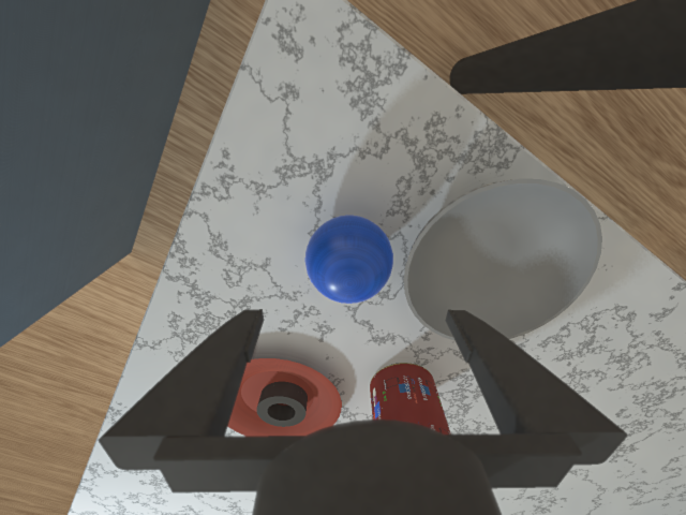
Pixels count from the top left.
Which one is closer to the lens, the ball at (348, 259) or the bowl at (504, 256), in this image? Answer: ball
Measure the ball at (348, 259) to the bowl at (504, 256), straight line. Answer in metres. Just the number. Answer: 0.152
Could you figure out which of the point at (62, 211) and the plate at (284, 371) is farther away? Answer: point at (62, 211)
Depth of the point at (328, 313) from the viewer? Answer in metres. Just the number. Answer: 0.290
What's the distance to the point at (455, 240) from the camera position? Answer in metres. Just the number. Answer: 0.246
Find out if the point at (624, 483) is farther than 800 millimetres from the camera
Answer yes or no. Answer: no
